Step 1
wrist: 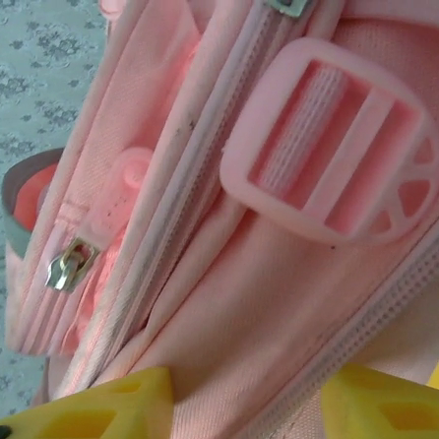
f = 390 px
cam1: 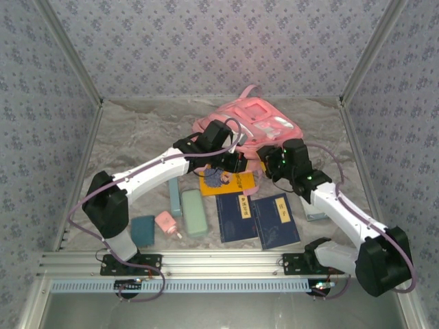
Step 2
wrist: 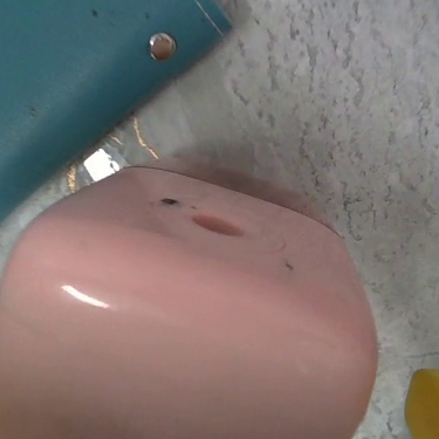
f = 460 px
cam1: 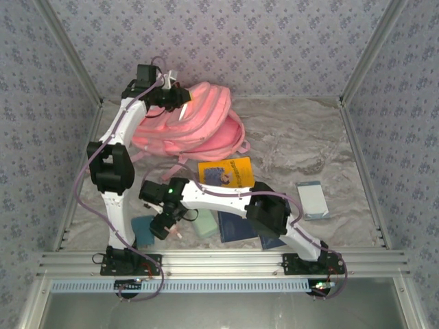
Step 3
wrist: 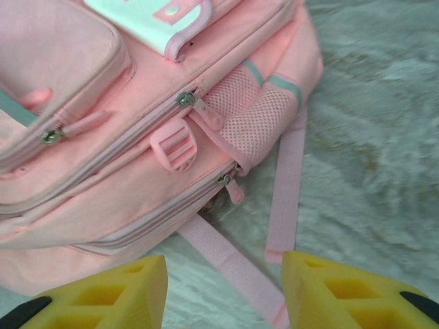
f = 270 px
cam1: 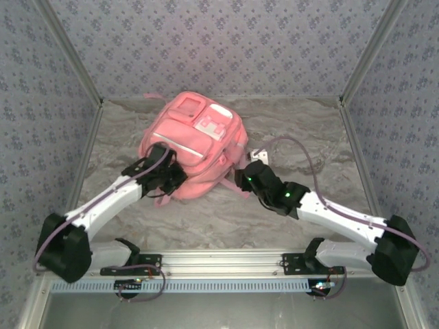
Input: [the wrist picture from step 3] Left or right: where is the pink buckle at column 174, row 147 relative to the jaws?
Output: Left, no doubt.
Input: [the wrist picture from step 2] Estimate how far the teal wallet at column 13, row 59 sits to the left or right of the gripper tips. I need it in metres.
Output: About 0.044 metres left, I think.
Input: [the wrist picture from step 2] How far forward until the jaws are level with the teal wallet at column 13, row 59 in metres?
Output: The teal wallet at column 13, row 59: 0.049 metres.
